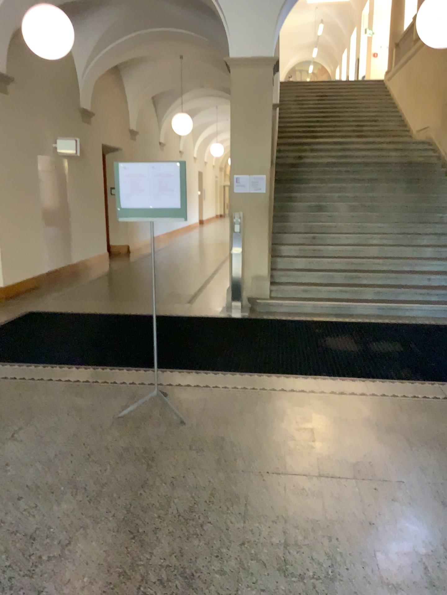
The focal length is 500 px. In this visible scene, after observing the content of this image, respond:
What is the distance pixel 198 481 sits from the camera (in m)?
2.77

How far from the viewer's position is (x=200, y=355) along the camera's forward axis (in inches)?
186

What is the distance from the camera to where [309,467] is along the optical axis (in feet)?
9.57

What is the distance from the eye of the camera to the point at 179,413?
3.61m

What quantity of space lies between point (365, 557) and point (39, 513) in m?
1.57

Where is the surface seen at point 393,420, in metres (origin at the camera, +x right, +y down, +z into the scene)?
(1.20, 0.91, 3.49)

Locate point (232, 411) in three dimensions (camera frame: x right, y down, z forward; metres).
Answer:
(0.08, 0.89, 3.66)

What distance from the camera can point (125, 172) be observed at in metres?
3.35

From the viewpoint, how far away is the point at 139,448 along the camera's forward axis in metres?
3.12

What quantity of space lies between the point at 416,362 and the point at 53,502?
337 cm

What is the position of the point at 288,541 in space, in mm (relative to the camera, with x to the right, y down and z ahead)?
(306, 1163, 2309)

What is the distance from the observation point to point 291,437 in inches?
129

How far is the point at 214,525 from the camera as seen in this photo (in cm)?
241

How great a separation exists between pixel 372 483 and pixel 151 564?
128 cm

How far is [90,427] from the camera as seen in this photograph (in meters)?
3.39

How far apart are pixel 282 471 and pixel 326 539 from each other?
0.58m

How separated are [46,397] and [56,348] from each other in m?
1.04
